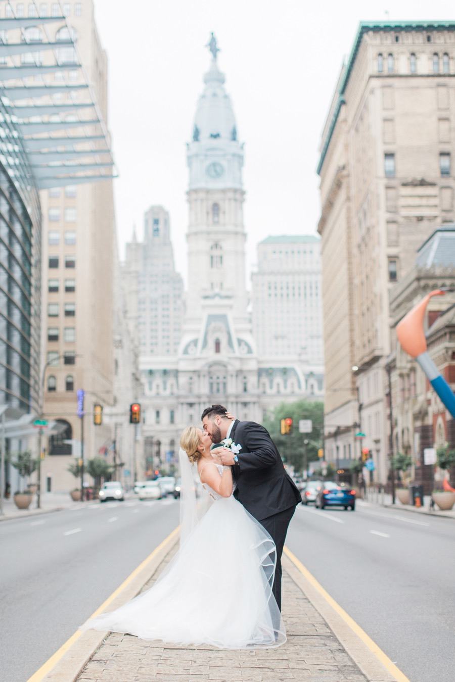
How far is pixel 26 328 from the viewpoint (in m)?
70.6

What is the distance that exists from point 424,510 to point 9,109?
3256 cm

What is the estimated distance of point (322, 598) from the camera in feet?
34.6

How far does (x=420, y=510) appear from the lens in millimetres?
38656

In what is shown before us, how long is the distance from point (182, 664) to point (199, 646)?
0.69 m

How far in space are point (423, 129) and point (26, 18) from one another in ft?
136

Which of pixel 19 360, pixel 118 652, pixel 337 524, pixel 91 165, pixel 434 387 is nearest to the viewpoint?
pixel 118 652

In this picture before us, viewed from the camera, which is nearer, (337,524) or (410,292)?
(337,524)

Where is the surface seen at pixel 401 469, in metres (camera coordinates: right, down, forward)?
(9.44, 6.97, 48.22)

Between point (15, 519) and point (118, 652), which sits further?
point (15, 519)

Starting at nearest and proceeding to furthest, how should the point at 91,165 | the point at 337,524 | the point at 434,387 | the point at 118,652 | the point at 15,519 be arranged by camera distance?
the point at 118,652, the point at 337,524, the point at 15,519, the point at 434,387, the point at 91,165

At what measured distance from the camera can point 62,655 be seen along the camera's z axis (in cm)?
707

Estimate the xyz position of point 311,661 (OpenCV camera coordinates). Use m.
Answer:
(0.66, 2.51, 6.96)

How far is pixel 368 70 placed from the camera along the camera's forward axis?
75.4 m

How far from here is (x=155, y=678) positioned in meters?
6.29

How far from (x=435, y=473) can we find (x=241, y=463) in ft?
147

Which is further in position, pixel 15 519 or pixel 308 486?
pixel 308 486

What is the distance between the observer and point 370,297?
76312mm

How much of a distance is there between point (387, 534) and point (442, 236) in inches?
1556

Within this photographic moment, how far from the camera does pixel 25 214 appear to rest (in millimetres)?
67750

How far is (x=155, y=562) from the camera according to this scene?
1477 centimetres

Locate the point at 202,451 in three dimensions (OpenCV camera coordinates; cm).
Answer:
(-21, 96, 770)

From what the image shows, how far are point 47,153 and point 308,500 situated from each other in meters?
28.1
